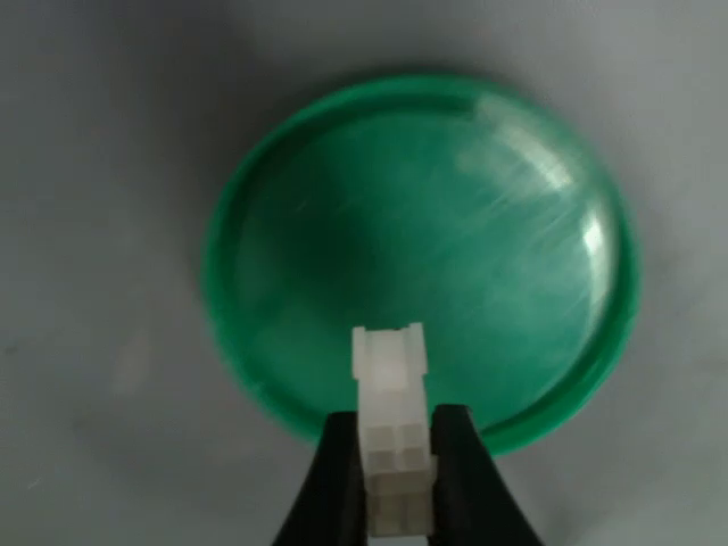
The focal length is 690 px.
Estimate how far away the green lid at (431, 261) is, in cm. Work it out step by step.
Actual size ≈ 8.2 cm
Endpoints: (208, 240), (640, 281)
Size in the image = √((640 - 208)² + (281 - 240)²) = 434 px
Depth = focal length · actual size / size in the image = 690 · 8.2 / 434 = 13.0 cm
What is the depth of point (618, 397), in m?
0.149
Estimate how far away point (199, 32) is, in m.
0.119
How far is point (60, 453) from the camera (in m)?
0.173
